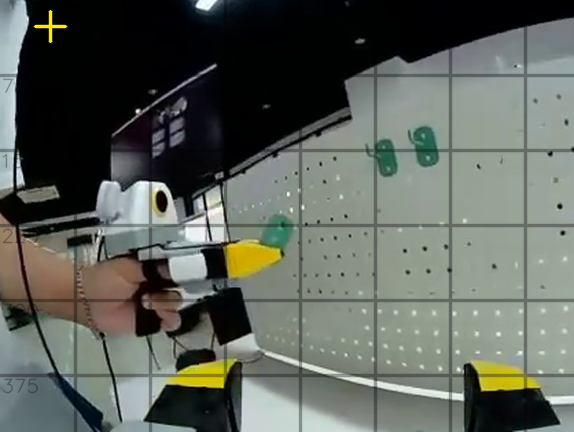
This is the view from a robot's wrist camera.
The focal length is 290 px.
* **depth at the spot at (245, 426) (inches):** 13.1
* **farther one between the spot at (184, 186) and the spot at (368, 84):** spot at (368, 84)
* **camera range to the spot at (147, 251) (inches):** 9.7
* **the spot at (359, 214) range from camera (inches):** 14.2
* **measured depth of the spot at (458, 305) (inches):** 10.6
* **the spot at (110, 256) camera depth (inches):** 10.0
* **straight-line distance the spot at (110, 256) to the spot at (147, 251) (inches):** 2.1
